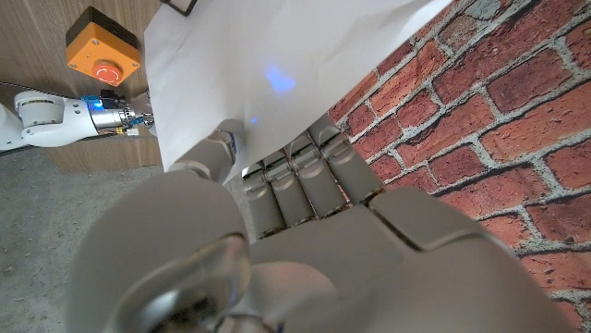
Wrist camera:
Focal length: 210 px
the surface at (514, 225) vs the surface at (55, 155) closest = The surface at (514, 225)
lens-to-surface at (50, 142) distance = 37.3 cm
farthest of the surface at (112, 51) and the surface at (109, 109) = The surface at (109, 109)
measured depth of the surface at (122, 23) = 34.8 cm
the surface at (530, 56) z distance from camera = 32.5 cm
